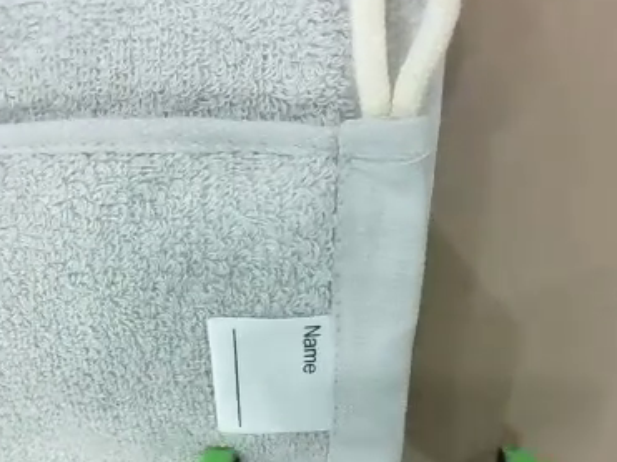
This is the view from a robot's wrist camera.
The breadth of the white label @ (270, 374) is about 1.1 in.
